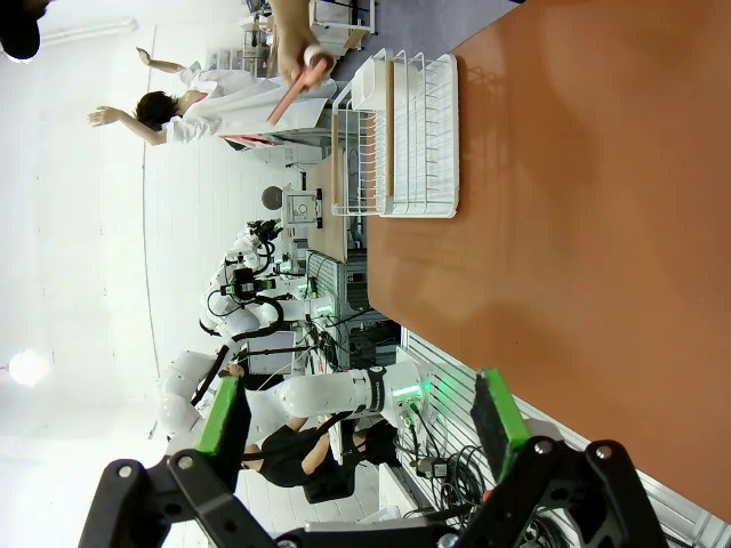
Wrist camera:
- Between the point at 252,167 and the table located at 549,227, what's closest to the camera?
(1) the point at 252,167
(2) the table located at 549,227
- 2
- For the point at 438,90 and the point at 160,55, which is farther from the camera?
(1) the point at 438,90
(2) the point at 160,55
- 2
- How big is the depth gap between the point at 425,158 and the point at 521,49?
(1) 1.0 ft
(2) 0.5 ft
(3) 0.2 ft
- 1
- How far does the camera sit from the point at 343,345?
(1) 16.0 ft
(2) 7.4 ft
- 2
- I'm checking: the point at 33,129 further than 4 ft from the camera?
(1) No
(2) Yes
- 2
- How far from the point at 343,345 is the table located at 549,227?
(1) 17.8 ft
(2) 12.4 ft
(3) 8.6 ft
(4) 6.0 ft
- 4
